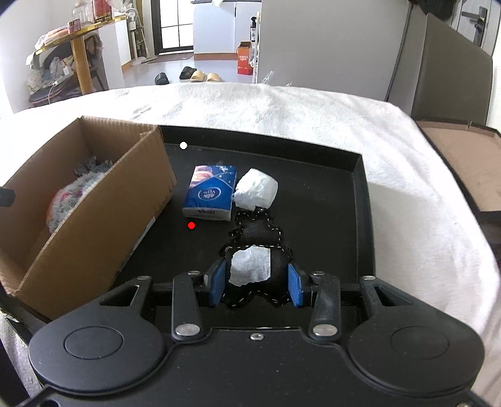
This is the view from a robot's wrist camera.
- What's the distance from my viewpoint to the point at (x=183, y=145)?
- about 30.5 cm
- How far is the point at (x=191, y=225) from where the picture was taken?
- about 21.6 cm
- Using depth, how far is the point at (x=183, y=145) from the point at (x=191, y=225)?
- about 14.2 cm
